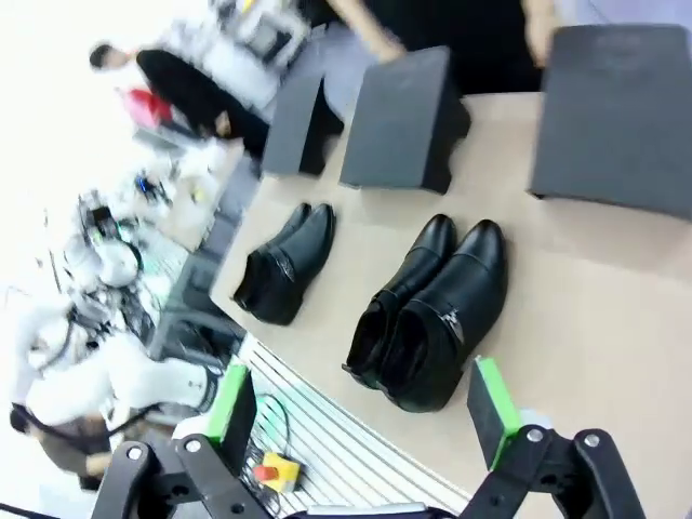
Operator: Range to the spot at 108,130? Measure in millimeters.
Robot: 3817 millimeters
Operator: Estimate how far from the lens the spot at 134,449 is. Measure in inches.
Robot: 3.6 inches
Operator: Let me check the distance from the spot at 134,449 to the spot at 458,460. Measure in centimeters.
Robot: 44.0 centimeters
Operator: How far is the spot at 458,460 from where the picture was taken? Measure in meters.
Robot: 0.435 meters
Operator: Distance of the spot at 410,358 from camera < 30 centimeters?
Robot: No
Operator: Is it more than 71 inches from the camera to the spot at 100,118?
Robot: Yes
